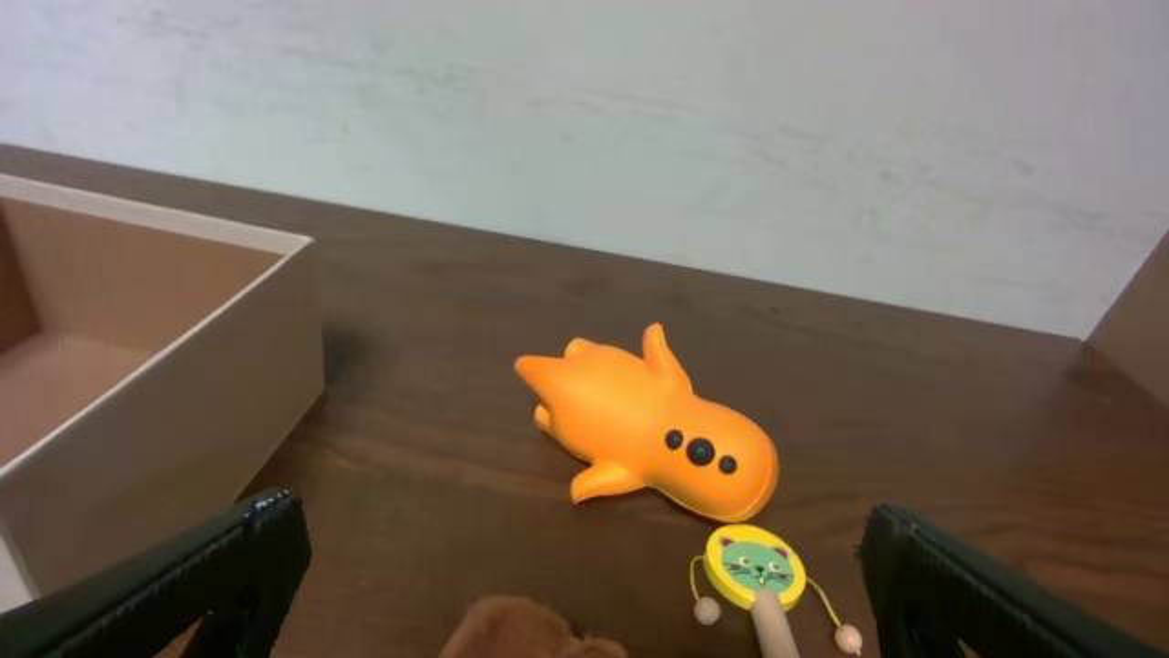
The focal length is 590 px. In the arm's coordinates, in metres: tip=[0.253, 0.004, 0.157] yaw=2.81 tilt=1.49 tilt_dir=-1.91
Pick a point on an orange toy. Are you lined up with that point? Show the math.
Orange toy: at (660, 439)
Where the gripper would land if lowered straight down: below the image
Offset right in the image ≈ 0.053 m
Offset up in the image ≈ 0.171 m
Image right, in the arm's axes = (cos(yaw), sin(yaw)) = (cos(2.81), sin(2.81)) = (-0.946, 0.326)
Image up, in the arm's axes = (-sin(yaw), cos(yaw)) = (-0.326, -0.946)
Move = offset right * image right + offset up * image up = 0.053 * (-0.946, 0.326) + 0.171 * (-0.326, -0.946) = (-0.106, -0.144) m
Goal = tip + move = (0.253, 0.004) + (-0.106, -0.144) = (0.147, -0.140) m
Length of the move = sqrt((-0.106)^2 + (-0.144)^2) = 0.179 m
Lined up (within 0.02 m)? 0.179 >= 0.02, so no
